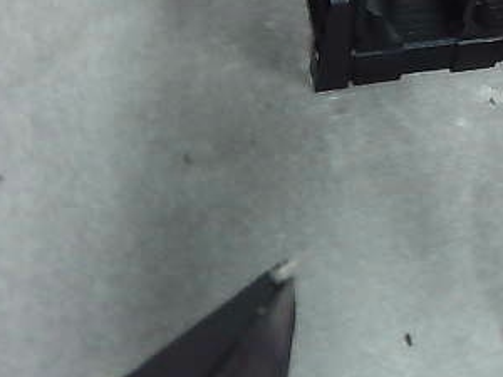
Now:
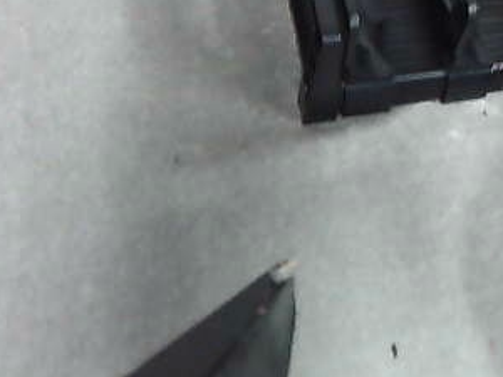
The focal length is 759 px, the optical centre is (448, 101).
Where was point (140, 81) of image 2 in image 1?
[145, 80]
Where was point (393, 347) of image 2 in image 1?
[407, 336]
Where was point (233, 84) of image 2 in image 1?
[238, 80]
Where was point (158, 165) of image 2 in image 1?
[166, 162]
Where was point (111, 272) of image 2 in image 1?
[123, 270]
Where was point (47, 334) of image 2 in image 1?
[62, 333]
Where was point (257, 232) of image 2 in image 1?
[267, 226]
